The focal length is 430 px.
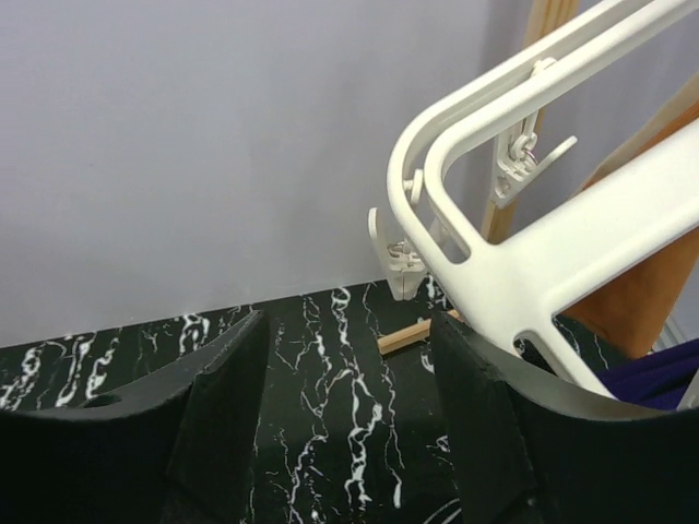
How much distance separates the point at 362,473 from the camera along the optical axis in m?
0.485

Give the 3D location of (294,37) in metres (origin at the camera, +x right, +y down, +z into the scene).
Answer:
(-0.045, -0.172, 0.318)

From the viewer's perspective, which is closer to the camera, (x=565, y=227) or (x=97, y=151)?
(x=565, y=227)

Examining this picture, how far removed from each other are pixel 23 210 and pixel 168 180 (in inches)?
5.67

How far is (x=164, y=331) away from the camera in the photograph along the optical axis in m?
0.611

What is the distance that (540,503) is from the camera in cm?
6.7

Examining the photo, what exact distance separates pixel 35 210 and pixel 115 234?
73 millimetres

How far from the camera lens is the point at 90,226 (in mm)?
441

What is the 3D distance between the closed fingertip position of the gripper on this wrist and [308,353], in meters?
0.437

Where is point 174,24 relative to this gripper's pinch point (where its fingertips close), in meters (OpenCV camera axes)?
(-0.124, -0.189, 0.147)

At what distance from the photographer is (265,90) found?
0.349 m

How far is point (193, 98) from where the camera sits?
344 mm

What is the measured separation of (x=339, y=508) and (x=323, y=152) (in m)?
0.381

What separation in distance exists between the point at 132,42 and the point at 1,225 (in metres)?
0.255

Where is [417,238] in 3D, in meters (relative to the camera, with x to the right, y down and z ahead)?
(0.020, -0.009, 0.134)

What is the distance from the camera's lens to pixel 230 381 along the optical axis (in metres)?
0.103

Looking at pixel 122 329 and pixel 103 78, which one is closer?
pixel 103 78

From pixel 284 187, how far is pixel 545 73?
33.3 cm

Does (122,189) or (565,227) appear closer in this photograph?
(565,227)

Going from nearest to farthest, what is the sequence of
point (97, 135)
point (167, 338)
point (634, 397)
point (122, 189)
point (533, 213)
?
point (634, 397), point (97, 135), point (122, 189), point (533, 213), point (167, 338)

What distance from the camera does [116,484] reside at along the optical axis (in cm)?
5.7

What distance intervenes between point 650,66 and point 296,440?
1.737 feet

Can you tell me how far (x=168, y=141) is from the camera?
37.2cm

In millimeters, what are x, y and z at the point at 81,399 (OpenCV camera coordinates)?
(-364, 177, 566)

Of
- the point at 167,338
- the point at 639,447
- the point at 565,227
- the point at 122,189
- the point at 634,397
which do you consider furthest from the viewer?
the point at 167,338

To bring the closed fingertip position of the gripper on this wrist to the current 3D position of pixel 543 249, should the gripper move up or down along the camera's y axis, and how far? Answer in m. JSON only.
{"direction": "up", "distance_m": 0.024}

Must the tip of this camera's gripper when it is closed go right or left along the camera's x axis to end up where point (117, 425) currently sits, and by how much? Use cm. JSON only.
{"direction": "left", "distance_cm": 2.9}
